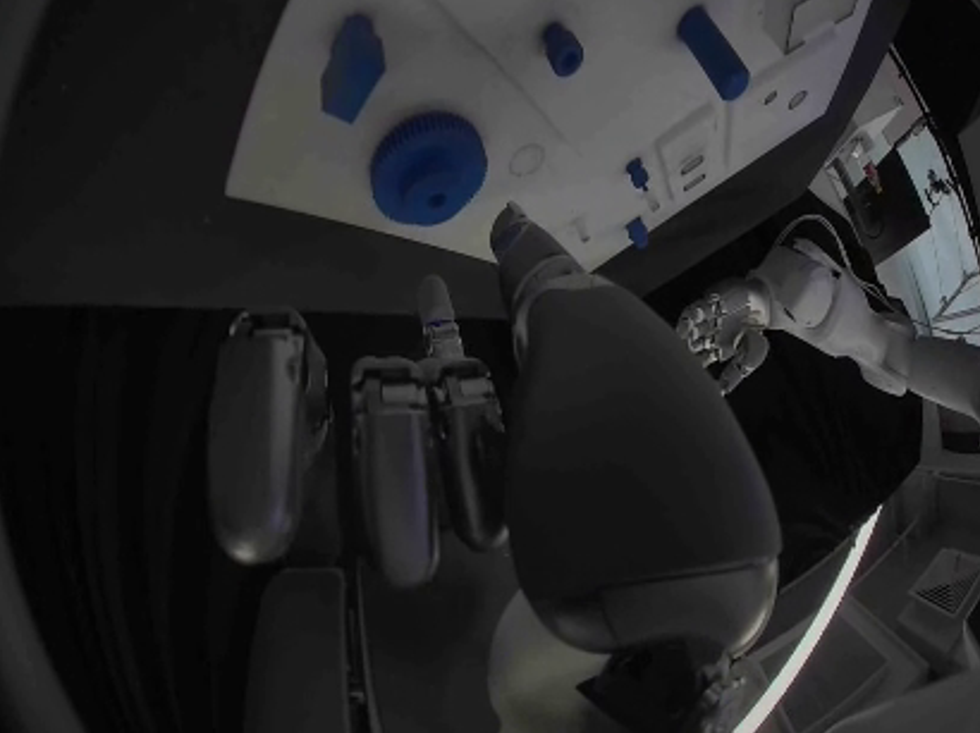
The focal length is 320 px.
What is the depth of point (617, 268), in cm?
45.4
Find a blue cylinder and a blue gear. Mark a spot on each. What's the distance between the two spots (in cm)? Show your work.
Blue cylinder: at (696, 29), depth ~ 11.0 cm
Blue gear: at (431, 165), depth ~ 13.9 cm
Gap across the image ~ 13.1 cm
Depth gap = 13.9 - 11.0 = 2.9 cm
Straight-line distance = sqrt(gap across the image**2 + depth gap**2) = sqrt(13.1**2 + 2.9**2) = 13.4 cm
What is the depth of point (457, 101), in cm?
13.5
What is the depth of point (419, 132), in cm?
12.9
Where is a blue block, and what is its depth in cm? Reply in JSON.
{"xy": [354, 65], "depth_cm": 7.8}
